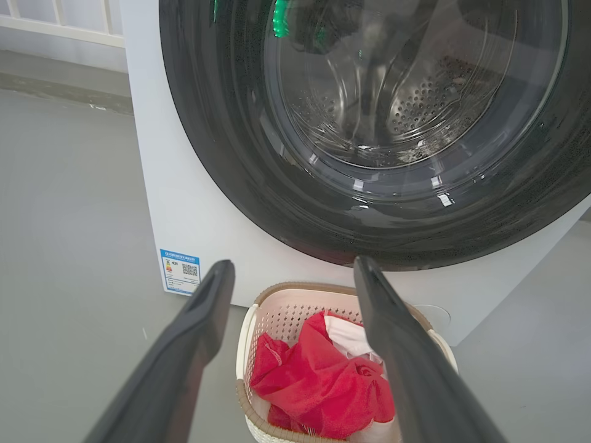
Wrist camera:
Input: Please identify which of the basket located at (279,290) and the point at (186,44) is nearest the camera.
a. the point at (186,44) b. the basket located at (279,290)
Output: a
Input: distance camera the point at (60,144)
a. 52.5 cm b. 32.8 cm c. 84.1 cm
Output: c
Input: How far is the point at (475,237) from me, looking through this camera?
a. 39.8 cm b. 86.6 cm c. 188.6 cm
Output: a
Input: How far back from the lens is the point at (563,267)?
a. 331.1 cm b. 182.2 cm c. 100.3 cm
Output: c
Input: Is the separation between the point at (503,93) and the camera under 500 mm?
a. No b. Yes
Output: b
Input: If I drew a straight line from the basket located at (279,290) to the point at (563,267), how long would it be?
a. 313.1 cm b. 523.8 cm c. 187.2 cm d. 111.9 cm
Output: d
